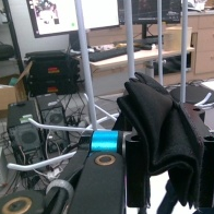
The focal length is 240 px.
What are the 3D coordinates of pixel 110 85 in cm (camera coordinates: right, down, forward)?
(3.9, -17.3, 195.4)

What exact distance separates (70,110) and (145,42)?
100.6cm

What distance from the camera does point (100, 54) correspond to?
1.563m

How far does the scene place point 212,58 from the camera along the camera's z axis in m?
2.866

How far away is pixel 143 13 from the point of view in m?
1.818

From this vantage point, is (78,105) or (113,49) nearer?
(113,49)

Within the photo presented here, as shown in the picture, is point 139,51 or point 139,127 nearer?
point 139,127

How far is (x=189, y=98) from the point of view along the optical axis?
1382 millimetres

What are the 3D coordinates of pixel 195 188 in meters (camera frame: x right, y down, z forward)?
(0.033, 0.030, 0.084)

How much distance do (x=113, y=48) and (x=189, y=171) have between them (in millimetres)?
1664

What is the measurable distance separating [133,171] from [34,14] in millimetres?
1550

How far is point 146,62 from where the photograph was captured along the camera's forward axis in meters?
2.041

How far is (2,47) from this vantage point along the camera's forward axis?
2.674 metres

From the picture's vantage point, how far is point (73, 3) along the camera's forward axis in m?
1.548

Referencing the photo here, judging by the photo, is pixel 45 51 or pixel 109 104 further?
pixel 45 51

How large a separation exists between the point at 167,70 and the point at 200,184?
2939 mm

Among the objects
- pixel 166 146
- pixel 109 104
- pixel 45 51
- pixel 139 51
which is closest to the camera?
pixel 166 146

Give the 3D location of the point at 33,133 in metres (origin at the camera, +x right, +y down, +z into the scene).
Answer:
(-0.420, 0.157, 1.444)

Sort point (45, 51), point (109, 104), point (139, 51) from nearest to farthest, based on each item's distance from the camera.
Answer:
1. point (139, 51)
2. point (109, 104)
3. point (45, 51)

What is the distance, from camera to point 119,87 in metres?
1.995

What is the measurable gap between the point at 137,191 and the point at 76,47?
173.7 centimetres

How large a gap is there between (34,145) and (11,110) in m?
0.305

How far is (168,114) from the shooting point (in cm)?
11.0
